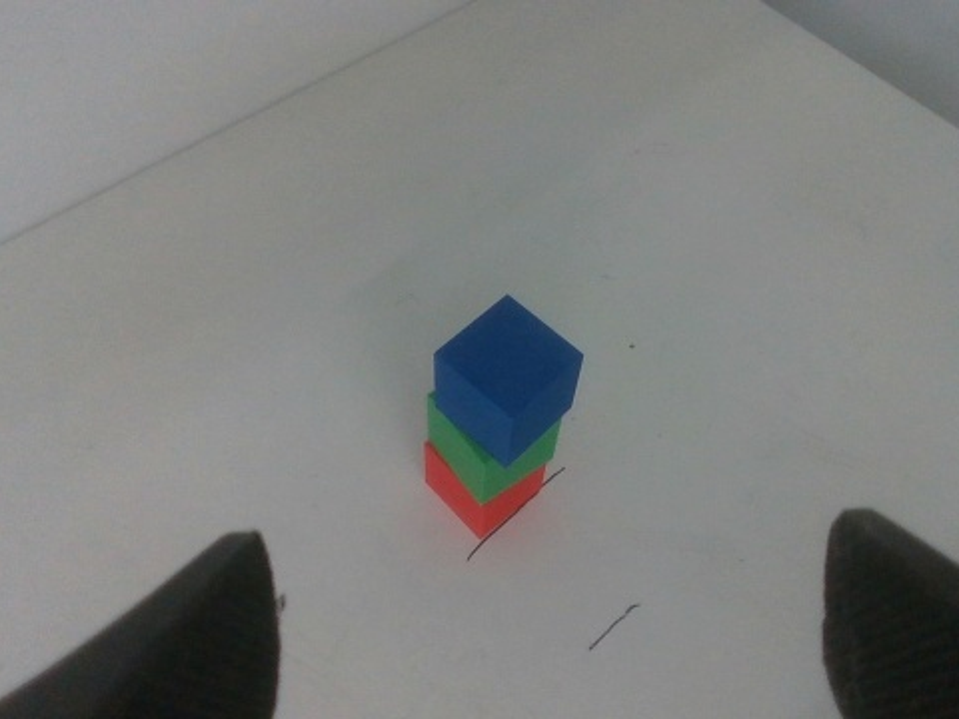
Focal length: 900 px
[request] What's the left-right separation from the fingertips to the blue cube seen at x=510, y=374, in mm?
[reply] 11mm left.
[request] How far does the arm still need to advance before the fingertips are even with the blue cube seen at x=510, y=374, in mm?
[reply] 280mm.
